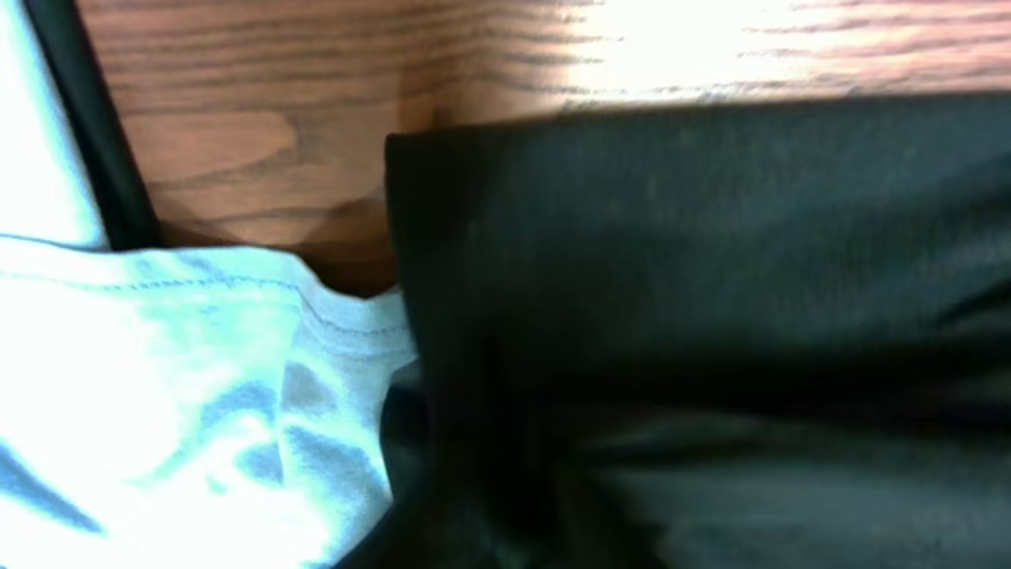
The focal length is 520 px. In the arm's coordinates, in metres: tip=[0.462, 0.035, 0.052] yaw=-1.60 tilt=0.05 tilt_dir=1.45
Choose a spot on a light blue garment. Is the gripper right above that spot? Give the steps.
Light blue garment: pixel (198, 370)
Going straight down, the gripper lands at: (512, 335)
Error right in the image ~ -0.088 m
Error up in the image ~ -0.012 m
Image right, in the arm's axes = (cos(yaw), sin(yaw)) = (cos(-1.60), sin(-1.60)) = (-0.029, -1.000)
Image up, in the arm's axes = (-sin(yaw), cos(yaw)) = (1.000, -0.029)
Move = error right * image right + error up * image up = -0.088 * (-0.029, -1.000) + (-0.012) * (1.000, -0.029) = (-0.009, 0.088) m
Target = tip + move = (0.462, 0.035) + (-0.009, 0.088) = (0.453, 0.123) m
Distance to move = sqrt((-0.009)**2 + 0.088**2) = 0.088 m
Lined up (within 0.02 m)? 0.088 >= 0.02, so no
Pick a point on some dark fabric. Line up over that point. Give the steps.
Dark fabric: pixel (117, 184)
Going straight down, the gripper lands at: (512, 335)
Error right in the image ~ -0.099 m
Error up in the image ~ 0.039 m
Image right, in the arm's axes = (cos(yaw), sin(yaw)) = (cos(-1.60), sin(-1.60)) = (-0.029, -1.000)
Image up, in the arm's axes = (-sin(yaw), cos(yaw)) = (1.000, -0.029)
Move = error right * image right + error up * image up = -0.099 * (-0.029, -1.000) + 0.039 * (1.000, -0.029) = (0.042, 0.098) m
Target = tip + move = (0.462, 0.035) + (0.042, 0.098) = (0.504, 0.133) m
Distance to move = sqrt(0.042**2 + 0.098**2) = 0.107 m
Lined up already (within 0.02 m)? 0.107 >= 0.02, so no
